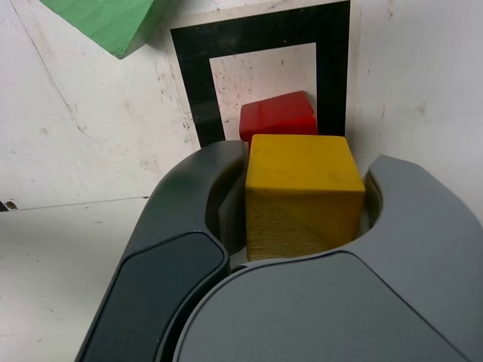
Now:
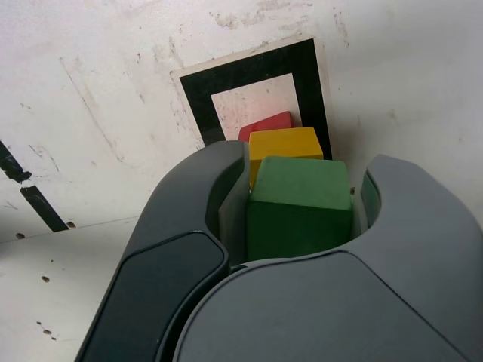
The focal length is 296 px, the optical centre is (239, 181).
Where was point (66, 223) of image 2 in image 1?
[5, 203]
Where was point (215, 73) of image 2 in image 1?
[219, 30]
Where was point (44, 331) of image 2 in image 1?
out of view
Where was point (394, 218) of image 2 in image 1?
on the gripper
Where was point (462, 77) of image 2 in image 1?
out of view
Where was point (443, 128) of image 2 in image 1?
[472, 131]
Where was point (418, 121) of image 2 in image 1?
[448, 119]
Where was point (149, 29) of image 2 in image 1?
out of view
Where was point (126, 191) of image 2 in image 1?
[87, 171]
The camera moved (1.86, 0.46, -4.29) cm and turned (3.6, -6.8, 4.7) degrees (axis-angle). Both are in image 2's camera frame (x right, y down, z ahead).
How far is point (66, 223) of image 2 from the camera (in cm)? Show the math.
Same point in image 1: (5, 203)
Lens distortion: small
With the camera's turn undone = (5, 203) rotated by (-3.6, 6.8, -4.7) degrees = (59, 236)
Parallax in y = 236 − 223 = 13 px
Pixels from centre = 236 − 181 = 55 px
Depth = (focal length × move down − pixels from centre × move ahead) / parallax = (296 × 0.46 − 55 × (-4.29)) / 13 = (136.16 − (-235.95)) / 13 = 372.11 / 13 = 28.6 cm
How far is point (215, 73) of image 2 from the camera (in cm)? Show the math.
Same point in image 1: (219, 30)
Lens distortion: small
With the camera's turn undone = (219, 30) rotated by (-3.6, 6.8, -4.7) degrees = (243, 54)
Parallax in x = 243 − 215 = 28 px
Pixels from centre = 243 − 239 = 4 px
Depth = (focal length × move right − pixels from centre × move ahead) / parallax = (296 × 1.86 − 4 × (-4.29)) / 28 = (550.56 − (-17.16)) / 28 = 567.72 / 28 = 20.3 cm
